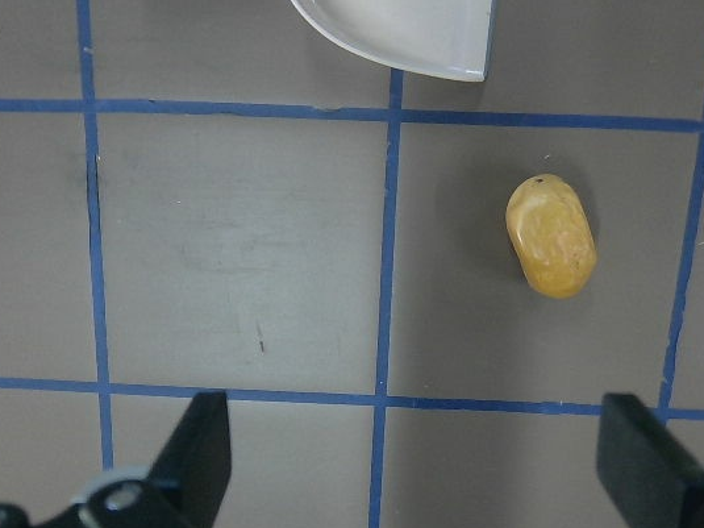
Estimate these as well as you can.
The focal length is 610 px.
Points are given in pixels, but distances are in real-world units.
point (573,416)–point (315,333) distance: 22.5cm.
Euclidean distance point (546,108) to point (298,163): 19.9cm.
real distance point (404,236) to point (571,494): 26.1cm.
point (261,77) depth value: 47.6cm.
